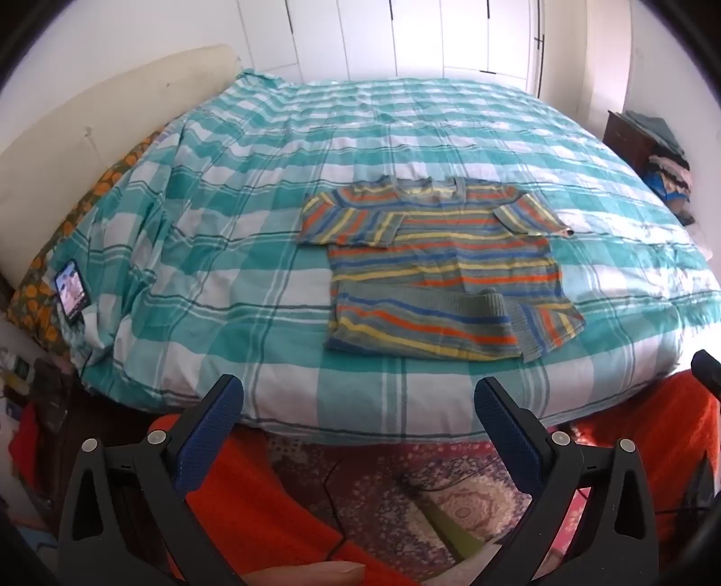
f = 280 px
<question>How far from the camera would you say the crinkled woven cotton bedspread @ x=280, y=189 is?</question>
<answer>0.601 m</answer>
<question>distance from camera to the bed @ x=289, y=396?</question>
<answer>0.306 m</answer>
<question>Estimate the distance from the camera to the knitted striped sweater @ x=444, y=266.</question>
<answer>0.404 m</answer>
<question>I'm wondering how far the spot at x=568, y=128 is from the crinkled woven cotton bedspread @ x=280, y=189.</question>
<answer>1.184 m</answer>
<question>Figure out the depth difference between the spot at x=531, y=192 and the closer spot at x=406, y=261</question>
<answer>0.091 m</answer>
